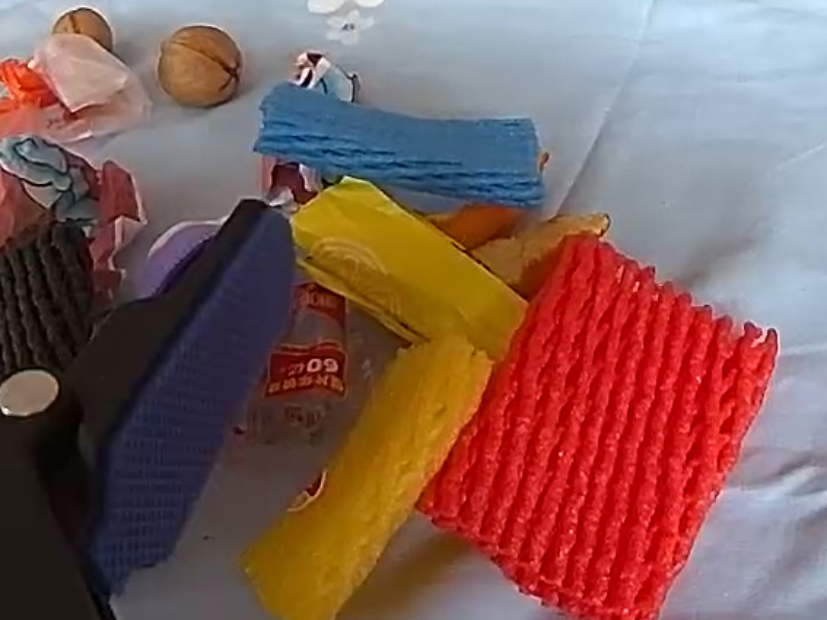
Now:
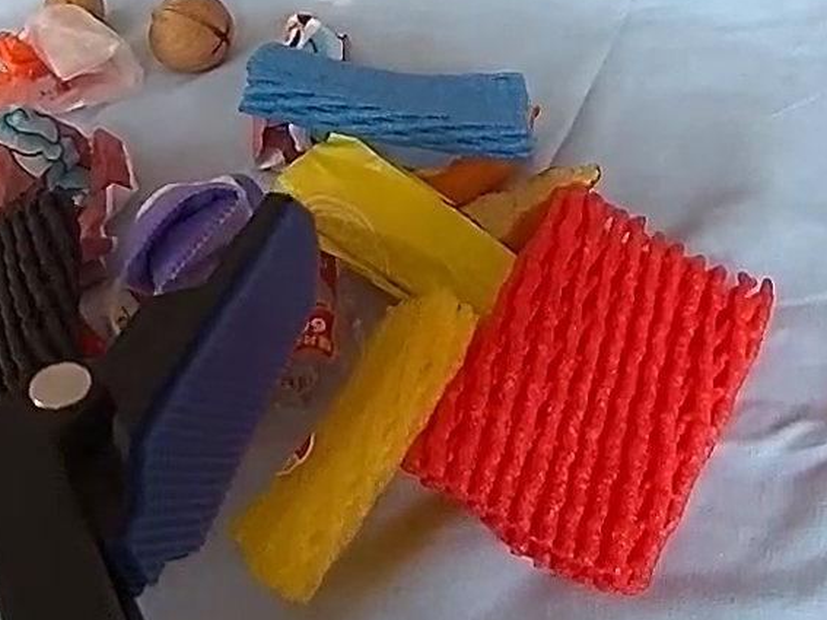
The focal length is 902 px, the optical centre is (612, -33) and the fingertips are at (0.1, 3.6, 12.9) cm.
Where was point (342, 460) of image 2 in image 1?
[356, 500]
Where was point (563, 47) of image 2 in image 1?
[572, 93]
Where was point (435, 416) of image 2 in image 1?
[449, 459]
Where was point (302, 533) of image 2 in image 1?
[316, 569]
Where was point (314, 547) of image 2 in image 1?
[328, 584]
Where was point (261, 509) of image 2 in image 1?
[273, 544]
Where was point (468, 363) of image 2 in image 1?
[483, 409]
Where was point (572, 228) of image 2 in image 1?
[584, 276]
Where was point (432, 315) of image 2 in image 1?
[445, 359]
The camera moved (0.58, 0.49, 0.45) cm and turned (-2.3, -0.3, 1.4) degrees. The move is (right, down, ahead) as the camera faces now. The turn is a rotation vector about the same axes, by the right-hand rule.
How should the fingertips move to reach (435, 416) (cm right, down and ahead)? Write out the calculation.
Match in image 1: (449, 459)
Lens distortion: large, but it has little effect on this depth
Without the rotation = (449, 459) rotated by (2.3, 0.3, -1.4) degrees = (469, 416)
Shift in x = 469 - 435 = 34 px
Pixels from centre = 469 - 612 = -143 px
Depth = (focal length · move right - pixels from centre · move ahead) / shift = (902 · 0.58 - (-143) · 0.45) / 34 = (523.16 - (-64.35)) / 34 = 587.51 / 34 = 17.3 cm
Right of the camera ≈ -3.8 cm
Down from the camera ≈ 9.6 cm
Offset = (right, down, depth) - fingertips = (-3.8, 9.6, 17.3) - (0.1, 3.6, 12.9) = (-3.9, 6.0, 4.4) cm
Between the fingers? no
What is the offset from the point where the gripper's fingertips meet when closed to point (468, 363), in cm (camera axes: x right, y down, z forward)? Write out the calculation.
Match in image 1: (483, 409)
Lens distortion: large, but it has little effect on this depth
Without the rotation = (483, 409) rotated by (2.3, 0.3, -1.4) degrees = (500, 368)
Shift in x = 500 - 468 = 32 px
Pixels from centre = 500 - 612 = -112 px
Depth = (focal length · move right - pixels from centre · move ahead) / shift = (902 · 0.58 - (-112) · 0.45) / 32 = (523.16 - (-50.4)) / 32 = 573.56 / 32 = 17.9 cm
Right of the camera ≈ -3.1 cm
Down from the camera ≈ 8.5 cm
Offset = (right, down, depth) - fingertips = (-3.1, 8.5, 17.9) - (0.1, 3.6, 12.9) = (-3.2, 4.9, 5.0) cm
Between the fingers? no
